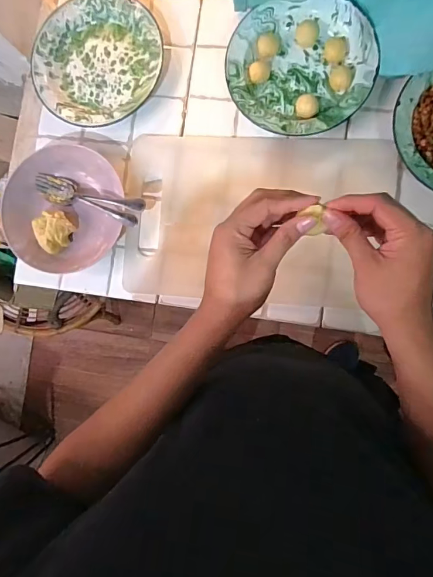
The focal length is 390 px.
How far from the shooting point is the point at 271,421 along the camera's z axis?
1.672 ft

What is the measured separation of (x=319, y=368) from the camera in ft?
1.710

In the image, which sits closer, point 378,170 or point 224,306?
point 224,306

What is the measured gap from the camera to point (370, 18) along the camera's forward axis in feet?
1.836

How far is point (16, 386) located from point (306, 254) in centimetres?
140.5

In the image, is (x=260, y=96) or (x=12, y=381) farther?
(x=12, y=381)

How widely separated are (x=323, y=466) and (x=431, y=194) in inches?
15.77

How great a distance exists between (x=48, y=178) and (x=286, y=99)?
0.391 metres

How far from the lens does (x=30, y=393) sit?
1568 mm

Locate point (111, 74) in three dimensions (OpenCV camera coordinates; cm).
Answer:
(-17.1, -34.9, 63.4)

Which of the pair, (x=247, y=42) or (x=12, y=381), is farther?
(x=12, y=381)

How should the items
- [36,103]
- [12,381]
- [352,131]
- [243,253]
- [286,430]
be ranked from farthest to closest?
[12,381]
[36,103]
[352,131]
[286,430]
[243,253]

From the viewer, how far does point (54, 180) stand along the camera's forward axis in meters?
0.621

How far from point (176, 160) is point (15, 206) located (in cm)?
26.1

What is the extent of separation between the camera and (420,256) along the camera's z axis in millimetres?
329

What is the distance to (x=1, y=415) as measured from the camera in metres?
1.585

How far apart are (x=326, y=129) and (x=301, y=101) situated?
60 millimetres

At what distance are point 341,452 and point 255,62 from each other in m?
0.561

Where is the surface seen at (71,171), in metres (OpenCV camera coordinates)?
(-0.234, -0.190, 0.631)

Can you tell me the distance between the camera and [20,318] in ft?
3.728

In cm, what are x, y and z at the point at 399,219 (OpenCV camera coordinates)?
(15.5, -5.8, 33.5)

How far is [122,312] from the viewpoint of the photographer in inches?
59.90

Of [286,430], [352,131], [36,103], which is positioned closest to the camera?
[286,430]
